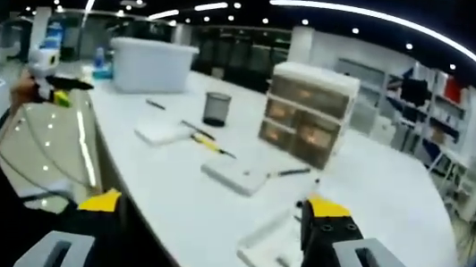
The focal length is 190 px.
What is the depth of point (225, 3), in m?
4.623
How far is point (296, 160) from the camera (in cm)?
46.9
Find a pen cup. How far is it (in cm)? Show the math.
Pixel: (216, 108)
Opposite edges: (205, 107), (227, 112)
Span in the image = √((227 - 205)² + (112 - 107)²) = 23 px
True span ≈ 7.4 cm
Distance = focal length × true span / span in the image = 190 × 7.4 / 23 = 61.1 cm
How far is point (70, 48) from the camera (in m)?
4.582
